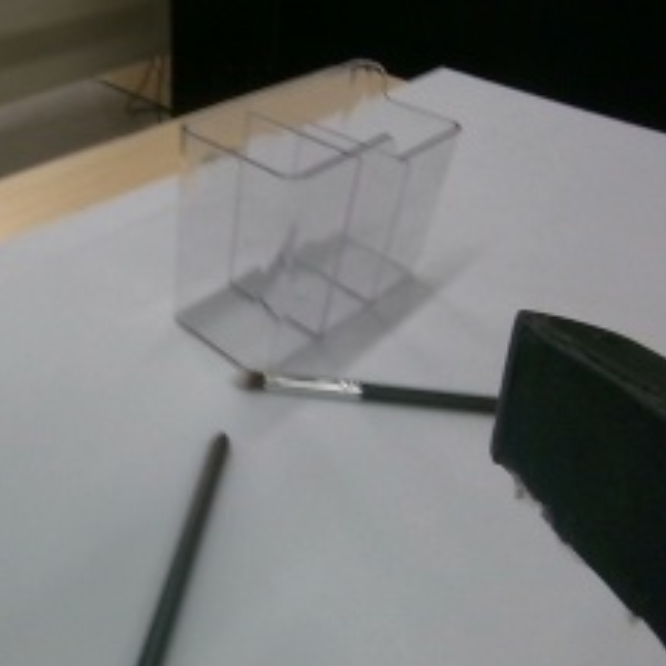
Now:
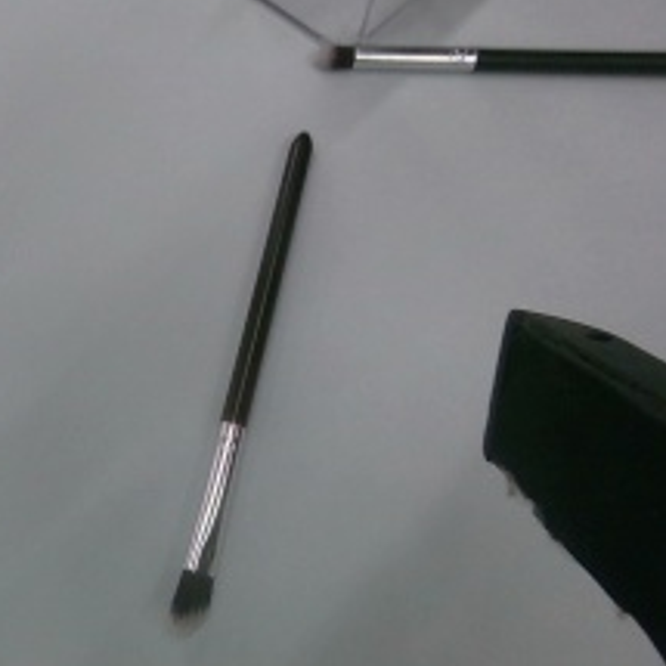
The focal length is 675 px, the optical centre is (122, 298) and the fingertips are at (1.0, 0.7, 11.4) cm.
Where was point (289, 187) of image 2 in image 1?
[208, 474]
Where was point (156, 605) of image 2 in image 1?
out of view
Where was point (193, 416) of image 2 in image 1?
[116, 640]
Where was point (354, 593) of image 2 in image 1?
out of view
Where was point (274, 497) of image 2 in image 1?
out of view
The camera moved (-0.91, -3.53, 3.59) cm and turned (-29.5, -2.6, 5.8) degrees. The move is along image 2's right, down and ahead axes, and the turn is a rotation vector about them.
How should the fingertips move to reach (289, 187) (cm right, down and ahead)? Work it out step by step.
Match in image 1: (208, 474)
Lens distortion: small
Without the rotation = (208, 474) rotated by (29.5, 2.6, -5.8) degrees = (240, 108)
Shift in y = 108 − 187 = -79 px
Pixels from centre = 108 − 298 = -190 px
Depth = (focal length × move down − pixels from centre × move ahead) ÷ shift = (675 × (-3.53) − (-190) × 3.59) ÷ (-79) = (-2382.75 − (-682.1)) ÷ (-79) = -1700.65 ÷ (-79) = 21.5 cm
Right of the camera = (x − centre x) × depth ÷ focal length = (289 − 122) × 21.5 ÷ 675 = 5.3 cm
Down from the camera = (y − centre y) × depth ÷ focal length = (187 − 298) × 21.5 ÷ 675 = -3.5 cm
Offset = (right, down, depth) − fingertips = (5.3, -3.5, 21.5) − (1.0, 0.7, 11.4) = (4.3, -4.2, 10.1) cm
Between the fingers? no
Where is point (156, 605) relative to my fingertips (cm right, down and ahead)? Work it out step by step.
Match in image 1: out of view, so can't triangulate
Depth ≈ 17.6 cm
Right of the camera = (x − centre x) × depth ÷ focal length = (156 − 122) × 17.6 ÷ 675 = 0.9 cm
Down from the camera = (y − centre y) × depth ÷ focal length = (605 − 298) × 17.6 ÷ 675 = 8.0 cm
Offset = (right, down, depth) − fingertips = (0.9, 8.0, 17.6) − (1.0, 0.7, 11.4) = (-0.1, 7.3, 6.2) cm
Between the fingers? no
